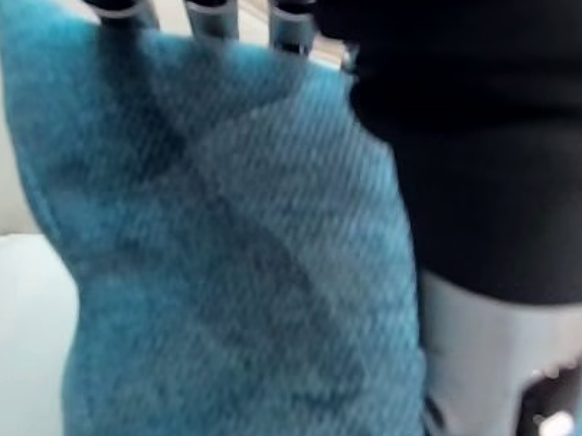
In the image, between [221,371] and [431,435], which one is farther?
[221,371]

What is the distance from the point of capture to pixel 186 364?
136 mm

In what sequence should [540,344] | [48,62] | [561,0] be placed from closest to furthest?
[561,0]
[540,344]
[48,62]

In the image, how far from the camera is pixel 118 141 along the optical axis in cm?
12.9

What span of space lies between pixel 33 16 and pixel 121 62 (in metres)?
0.030

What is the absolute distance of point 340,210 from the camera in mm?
135

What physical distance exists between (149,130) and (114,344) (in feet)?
0.218

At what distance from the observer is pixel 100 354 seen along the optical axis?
5.32 inches

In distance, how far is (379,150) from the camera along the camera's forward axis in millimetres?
122

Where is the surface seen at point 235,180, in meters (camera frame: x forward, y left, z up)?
(0.136, 0.018, 0.012)

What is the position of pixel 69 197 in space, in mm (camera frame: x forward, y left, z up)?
(129, 67, 6)

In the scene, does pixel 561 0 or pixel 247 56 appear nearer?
pixel 561 0

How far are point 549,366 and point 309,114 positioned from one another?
0.089 meters

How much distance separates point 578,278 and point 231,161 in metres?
0.098

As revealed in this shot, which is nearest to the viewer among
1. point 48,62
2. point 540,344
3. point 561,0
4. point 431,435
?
point 561,0

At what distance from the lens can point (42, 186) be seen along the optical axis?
13.0cm

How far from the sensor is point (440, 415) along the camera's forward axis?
84mm

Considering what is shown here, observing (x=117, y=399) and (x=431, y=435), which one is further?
(x=117, y=399)

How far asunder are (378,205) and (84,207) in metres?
0.088

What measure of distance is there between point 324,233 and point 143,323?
0.205ft

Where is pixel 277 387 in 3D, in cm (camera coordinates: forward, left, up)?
(13.7, 0.4, -5.1)

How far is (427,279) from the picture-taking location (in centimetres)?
6.9

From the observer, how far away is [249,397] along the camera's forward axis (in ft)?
0.446
